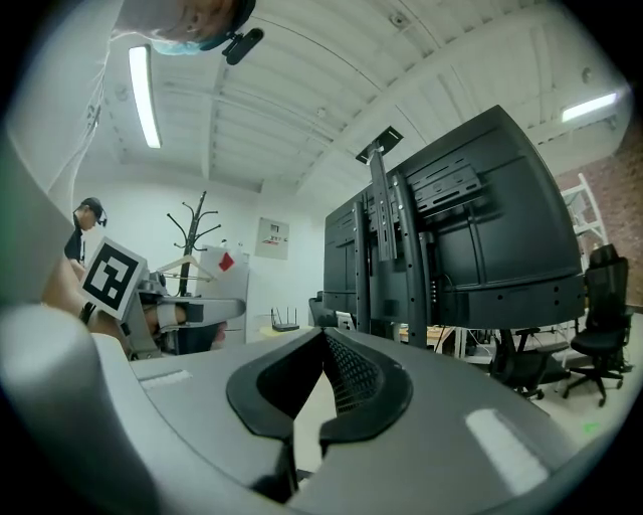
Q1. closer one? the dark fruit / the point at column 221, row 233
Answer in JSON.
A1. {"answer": null}

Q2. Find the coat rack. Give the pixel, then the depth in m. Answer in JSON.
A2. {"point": [189, 244], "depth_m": 0.80}

